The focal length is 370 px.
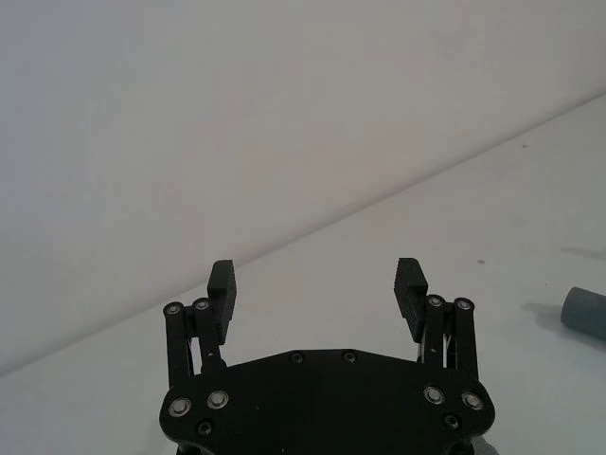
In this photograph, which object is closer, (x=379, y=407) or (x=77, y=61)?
(x=379, y=407)

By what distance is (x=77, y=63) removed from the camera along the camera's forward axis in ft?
1.02

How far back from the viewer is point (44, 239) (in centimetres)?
35.4

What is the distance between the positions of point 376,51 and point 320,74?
0.08 metres

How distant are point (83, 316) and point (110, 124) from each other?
209mm

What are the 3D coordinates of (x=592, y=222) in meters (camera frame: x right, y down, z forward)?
(0.311, -0.007, 0.395)

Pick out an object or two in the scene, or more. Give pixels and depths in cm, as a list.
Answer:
- plain grey cuff (583, 311): 23.9 cm

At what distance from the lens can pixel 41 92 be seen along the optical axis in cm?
30.8

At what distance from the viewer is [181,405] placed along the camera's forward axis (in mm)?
104

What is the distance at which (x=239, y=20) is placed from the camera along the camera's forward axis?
357 millimetres

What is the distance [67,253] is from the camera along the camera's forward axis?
0.37 metres

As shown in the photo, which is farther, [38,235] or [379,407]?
[38,235]

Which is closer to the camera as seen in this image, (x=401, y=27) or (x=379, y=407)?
(x=379, y=407)

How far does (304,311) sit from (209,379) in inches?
9.43

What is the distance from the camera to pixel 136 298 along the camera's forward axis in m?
0.42

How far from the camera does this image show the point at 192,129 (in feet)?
1.23

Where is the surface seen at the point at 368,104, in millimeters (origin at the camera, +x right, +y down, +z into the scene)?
(82, -153, 459)

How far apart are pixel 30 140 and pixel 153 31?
143mm
